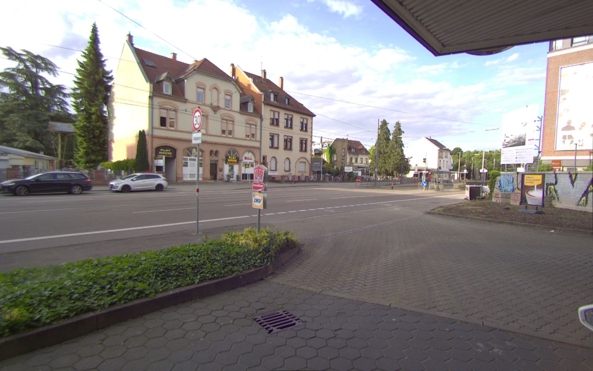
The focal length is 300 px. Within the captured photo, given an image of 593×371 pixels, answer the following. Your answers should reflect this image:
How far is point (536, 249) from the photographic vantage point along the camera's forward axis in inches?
260

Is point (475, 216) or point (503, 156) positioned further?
point (503, 156)

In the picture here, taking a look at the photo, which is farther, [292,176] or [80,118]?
[292,176]

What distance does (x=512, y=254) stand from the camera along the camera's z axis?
20.2 ft

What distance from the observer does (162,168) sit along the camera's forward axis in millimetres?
36914

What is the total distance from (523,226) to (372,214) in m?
5.35

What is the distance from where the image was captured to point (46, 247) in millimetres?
6382

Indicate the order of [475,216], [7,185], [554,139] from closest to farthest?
[475,216] → [7,185] → [554,139]

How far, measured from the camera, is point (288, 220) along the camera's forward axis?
11.3 metres

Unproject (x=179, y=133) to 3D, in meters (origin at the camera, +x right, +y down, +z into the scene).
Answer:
(-13.77, -6.00, 35.15)

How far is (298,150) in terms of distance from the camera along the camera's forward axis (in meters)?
51.3

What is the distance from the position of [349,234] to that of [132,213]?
8.35 meters

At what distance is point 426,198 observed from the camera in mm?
22844

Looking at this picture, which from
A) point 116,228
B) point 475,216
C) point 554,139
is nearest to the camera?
point 116,228

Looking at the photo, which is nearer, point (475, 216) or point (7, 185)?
point (475, 216)

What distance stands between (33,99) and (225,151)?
51.7m

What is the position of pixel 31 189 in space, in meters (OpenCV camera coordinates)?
(-17.11, 0.09, 19.50)

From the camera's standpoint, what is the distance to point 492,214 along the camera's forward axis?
11021 millimetres

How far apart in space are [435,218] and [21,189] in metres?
23.9

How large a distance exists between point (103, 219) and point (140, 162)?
933 inches

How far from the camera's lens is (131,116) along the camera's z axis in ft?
114

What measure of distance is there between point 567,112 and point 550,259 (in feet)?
117

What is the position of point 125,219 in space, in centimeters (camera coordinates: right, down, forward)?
(-597, 105, 1050)
